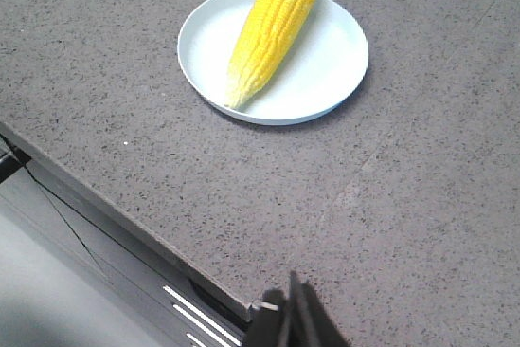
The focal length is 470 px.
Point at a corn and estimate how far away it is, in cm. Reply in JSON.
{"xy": [280, 9], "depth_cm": 42.8}
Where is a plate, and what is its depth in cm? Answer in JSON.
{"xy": [325, 64], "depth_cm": 46.4}
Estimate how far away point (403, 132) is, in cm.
43.1
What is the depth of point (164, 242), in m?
0.361
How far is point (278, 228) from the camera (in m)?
0.374
